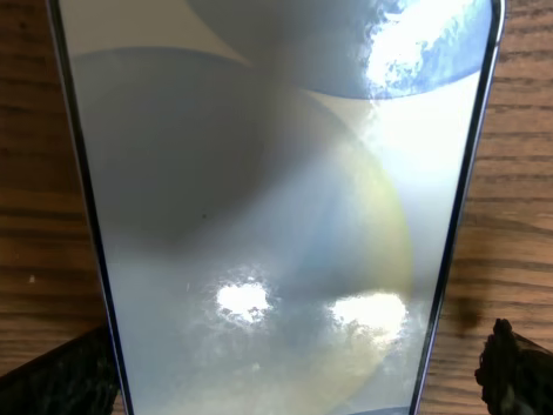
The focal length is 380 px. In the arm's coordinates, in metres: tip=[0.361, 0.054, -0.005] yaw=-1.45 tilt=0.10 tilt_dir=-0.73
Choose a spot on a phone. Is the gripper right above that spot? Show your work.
Phone: at (277, 115)
Where the gripper would land: (304, 347)
Error right in the image ≈ -0.005 m
Error up in the image ≈ 0.057 m
Image right, in the arm's axes = (cos(yaw), sin(yaw)) = (cos(-1.45), sin(-1.45)) = (0.121, -0.993)
Image up, in the arm's axes = (-sin(yaw), cos(yaw)) = (0.993, 0.121)
Move = error right × image right + error up × image up = -0.005 × (0.121, -0.993) + 0.057 × (0.993, 0.121) = (0.056, 0.012) m
Target = tip + move = (0.361, 0.054) + (0.056, 0.012) = (0.417, 0.066) m
Length of the move = √(0.056² + 0.012²) = 0.057 m
Lined up (within 0.02 m)? 0.057 ≥ 0.02, so no
